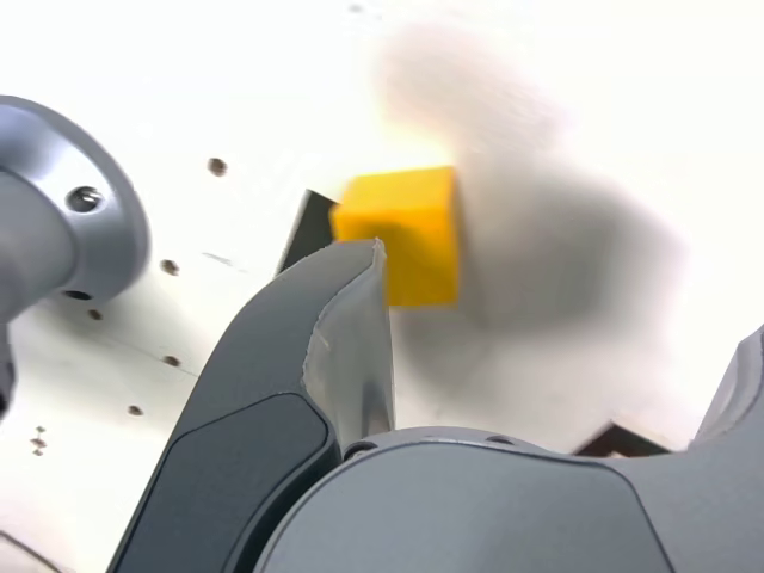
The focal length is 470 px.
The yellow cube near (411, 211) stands 41 mm high.
